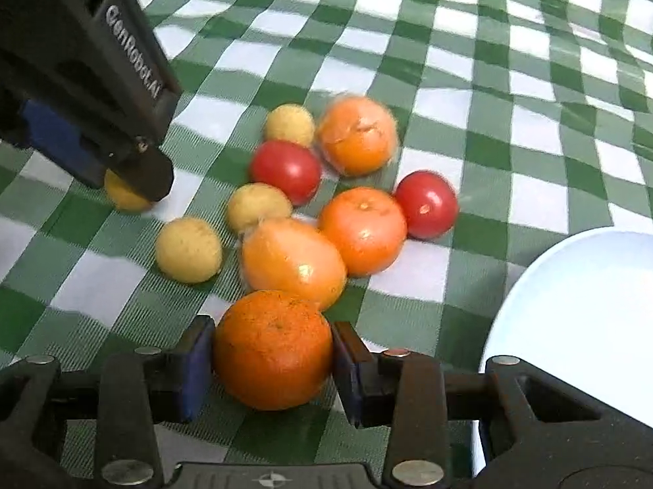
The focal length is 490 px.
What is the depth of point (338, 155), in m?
0.233
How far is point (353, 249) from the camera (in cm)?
19.5
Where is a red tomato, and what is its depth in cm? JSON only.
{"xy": [286, 167], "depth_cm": 22.2}
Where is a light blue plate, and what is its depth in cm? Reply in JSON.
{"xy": [634, 318], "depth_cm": 18.1}
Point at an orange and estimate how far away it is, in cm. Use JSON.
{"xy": [272, 344], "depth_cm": 12.4}
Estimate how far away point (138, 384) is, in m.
0.082
